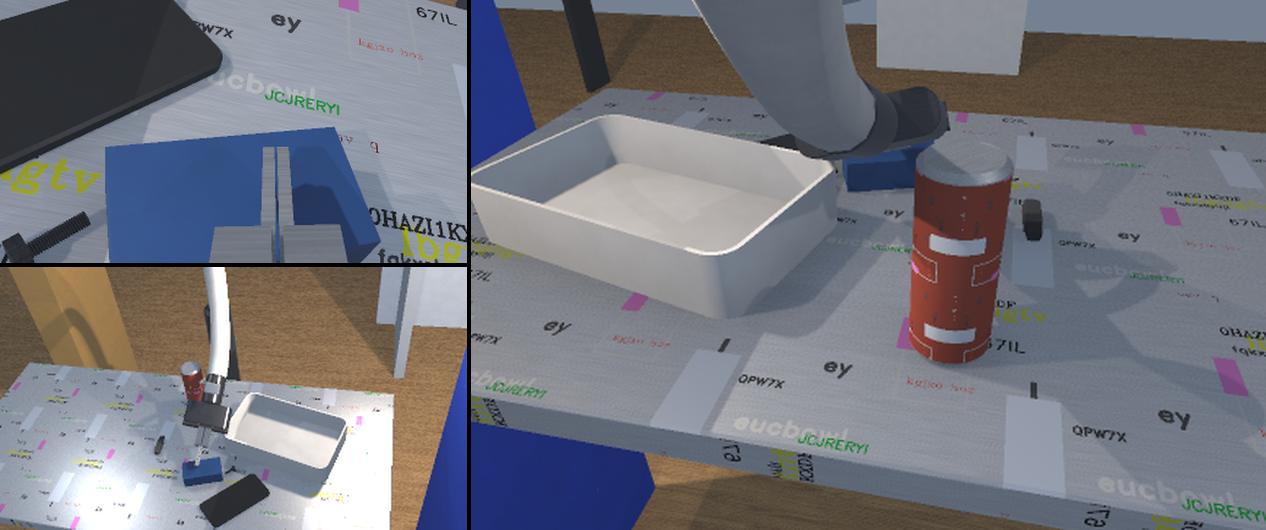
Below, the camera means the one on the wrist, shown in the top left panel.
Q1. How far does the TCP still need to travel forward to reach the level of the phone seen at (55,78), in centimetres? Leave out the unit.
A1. 5.1

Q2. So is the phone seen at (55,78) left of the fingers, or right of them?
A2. left

